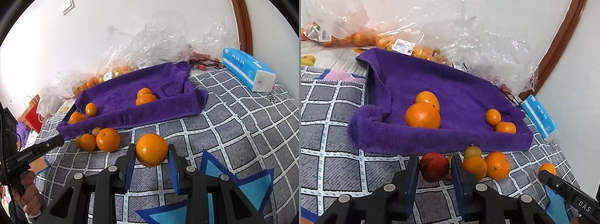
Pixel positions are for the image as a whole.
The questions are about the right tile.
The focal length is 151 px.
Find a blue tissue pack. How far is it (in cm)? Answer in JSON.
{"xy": [539, 118], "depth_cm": 39.8}
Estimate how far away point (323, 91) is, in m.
0.167
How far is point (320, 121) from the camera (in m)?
0.134
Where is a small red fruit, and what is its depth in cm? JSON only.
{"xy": [434, 166], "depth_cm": 11.1}
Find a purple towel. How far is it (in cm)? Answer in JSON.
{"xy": [457, 95], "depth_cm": 31.9}
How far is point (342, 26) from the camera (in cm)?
21.6
